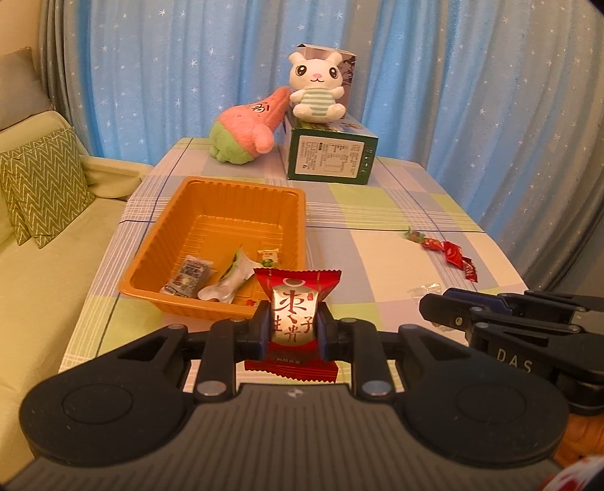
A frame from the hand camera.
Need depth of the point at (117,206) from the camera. 1.031 m
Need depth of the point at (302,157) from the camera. 0.626 m
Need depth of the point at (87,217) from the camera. 0.941 m
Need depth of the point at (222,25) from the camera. 0.720 m
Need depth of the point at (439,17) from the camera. 0.581 m
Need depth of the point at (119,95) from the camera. 0.957 m
